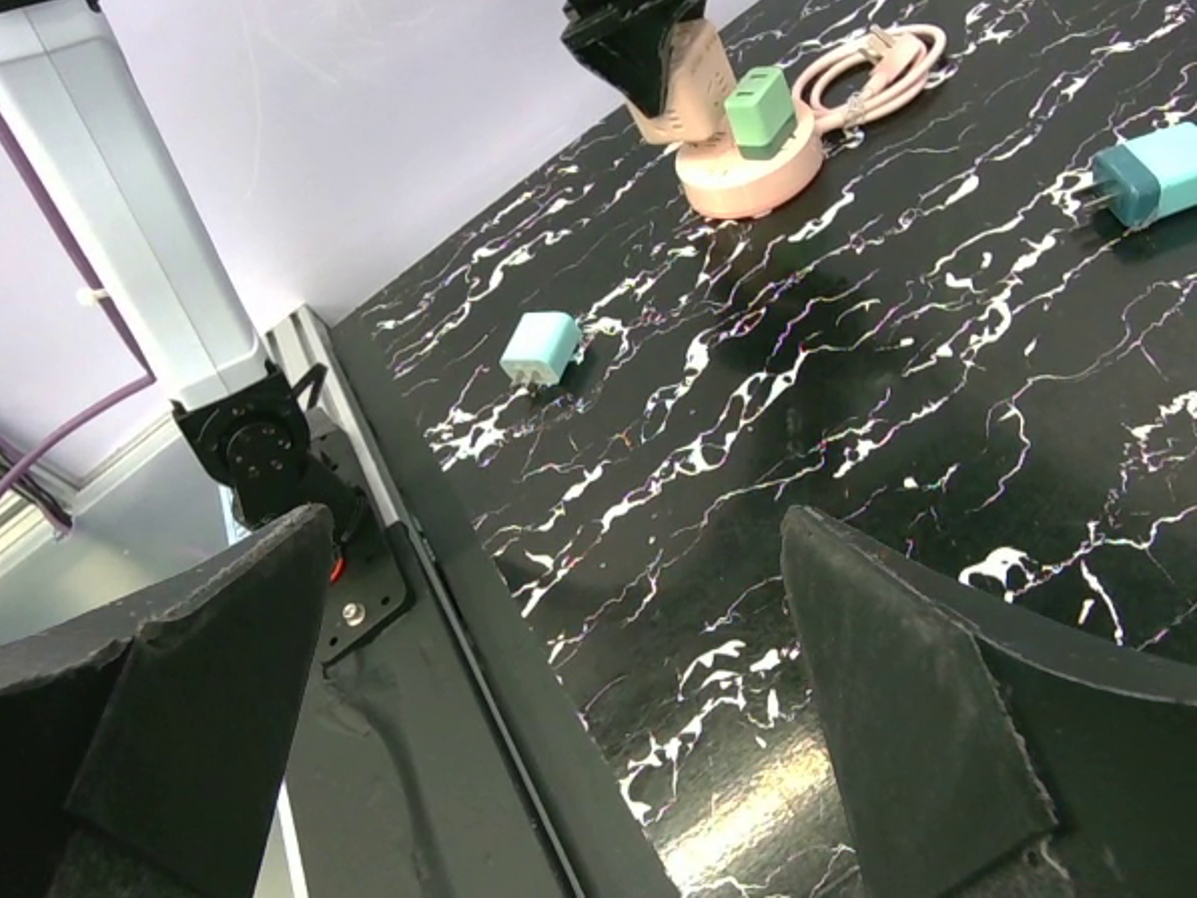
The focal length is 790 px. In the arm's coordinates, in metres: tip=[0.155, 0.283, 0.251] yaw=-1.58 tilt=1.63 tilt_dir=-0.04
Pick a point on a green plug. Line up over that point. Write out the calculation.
Green plug: pixel (758, 107)
Where the gripper would land: (830, 850)
Gap right in the image ≈ 0.071 m (measured in the arm's xy plane; from this camera angle, the point appears left of the landing spot)
Gap up in the image ≈ 0.399 m
Image right, in the arm's axes = (cos(yaw), sin(yaw)) = (cos(-1.58), sin(-1.58)) = (-0.009, -1.000)
Image up, in the arm's axes = (-sin(yaw), cos(yaw)) = (1.000, -0.009)
Move = gap right × image right + gap up × image up = 0.071 × (-0.009, -1.000) + 0.399 × (1.000, -0.009) = (0.398, -0.075) m
Goal = tip + move = (0.155, 0.283) + (0.398, -0.075) = (0.553, 0.208) m
Length of the move = √(0.398² + (-0.075)²) = 0.405 m
Already lined up (within 0.02 m)? 0.405 ≥ 0.02, so no
